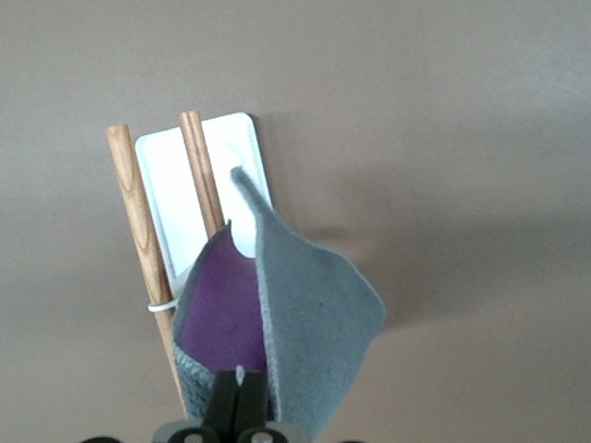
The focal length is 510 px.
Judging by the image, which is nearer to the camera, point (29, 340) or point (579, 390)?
point (579, 390)

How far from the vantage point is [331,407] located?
18.0cm

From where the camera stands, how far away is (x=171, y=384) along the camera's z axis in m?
0.484

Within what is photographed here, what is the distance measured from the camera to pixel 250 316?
0.201 meters

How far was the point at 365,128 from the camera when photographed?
0.432 metres

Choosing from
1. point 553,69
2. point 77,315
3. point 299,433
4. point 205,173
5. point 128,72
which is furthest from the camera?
point 77,315

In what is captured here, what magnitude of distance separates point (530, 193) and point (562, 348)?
0.138 m

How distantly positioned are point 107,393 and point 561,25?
1.681 feet

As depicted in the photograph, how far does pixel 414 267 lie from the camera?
0.447 metres

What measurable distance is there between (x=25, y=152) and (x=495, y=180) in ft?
1.359

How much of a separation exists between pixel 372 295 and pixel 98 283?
0.312 meters

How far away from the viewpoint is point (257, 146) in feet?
1.425

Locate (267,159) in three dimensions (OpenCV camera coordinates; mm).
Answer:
(-24, -53, 442)

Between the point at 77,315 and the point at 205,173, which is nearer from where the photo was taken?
the point at 205,173

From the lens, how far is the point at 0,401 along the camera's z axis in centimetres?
50.1

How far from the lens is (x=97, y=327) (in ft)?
1.575

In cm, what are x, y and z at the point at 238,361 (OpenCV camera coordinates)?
(-2.1, 5.0, 18.3)

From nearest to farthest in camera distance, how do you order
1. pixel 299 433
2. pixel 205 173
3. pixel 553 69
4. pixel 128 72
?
pixel 299 433, pixel 205 173, pixel 553 69, pixel 128 72

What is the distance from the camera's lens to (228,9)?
0.425 metres

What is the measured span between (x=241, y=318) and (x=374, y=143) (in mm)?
268

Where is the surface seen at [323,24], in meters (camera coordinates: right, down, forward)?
(0.022, -0.161, 0.421)

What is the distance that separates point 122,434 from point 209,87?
0.344m

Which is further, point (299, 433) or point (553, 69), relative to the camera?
point (553, 69)
